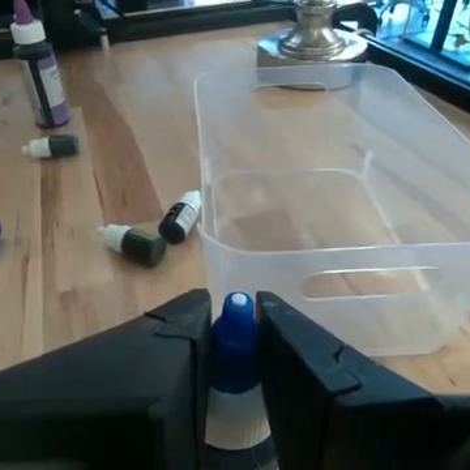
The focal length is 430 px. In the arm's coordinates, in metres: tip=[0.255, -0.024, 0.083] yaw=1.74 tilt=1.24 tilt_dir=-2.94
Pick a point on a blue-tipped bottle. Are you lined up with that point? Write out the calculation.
Blue-tipped bottle: pixel (236, 342)
Spot straight below the gripper: below the image
Offset right in the image: about -0.001 m
Offset up in the image: about -0.016 m, ignoring height (the point only appears above the landing spot because of the viewpoint)
Image right, in the arm's axes = (cos(yaw), sin(yaw)) = (cos(1.74), sin(1.74)) = (-0.168, 0.986)
Image up, in the arm's axes = (-sin(yaw), cos(yaw)) = (-0.986, -0.168)
Move = offset right * image right + offset up * image up = -0.001 * (-0.168, 0.986) + (-0.016) * (-0.986, -0.168) = (0.016, 0.002) m
Goal = tip + move = (0.255, -0.024) + (0.016, 0.002) = (0.271, -0.022) m
Distance to move = sqrt(0.016^2 + 0.002^2) = 0.016 m
Lined up (within 0.02 m)? 0.016 < 0.02, so yes
